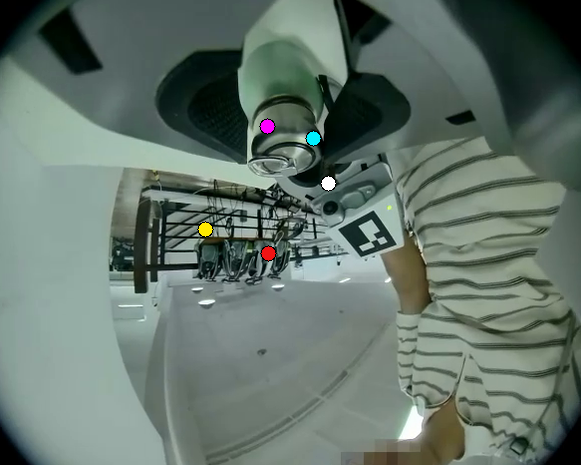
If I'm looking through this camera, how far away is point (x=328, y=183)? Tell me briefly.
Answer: Roughly 16.3 cm.
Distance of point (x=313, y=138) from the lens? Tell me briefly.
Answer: It's 6.8 cm away.
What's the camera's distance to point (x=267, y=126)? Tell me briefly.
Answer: It's 6.6 cm away.
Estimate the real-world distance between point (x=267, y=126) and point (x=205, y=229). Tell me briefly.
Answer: About 226.4 cm apart.
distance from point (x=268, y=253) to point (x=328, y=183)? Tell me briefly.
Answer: Estimated: 149.3 cm.
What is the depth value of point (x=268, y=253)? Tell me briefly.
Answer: Its depth is about 160.3 cm.
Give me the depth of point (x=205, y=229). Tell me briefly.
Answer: Close to 198.3 cm.
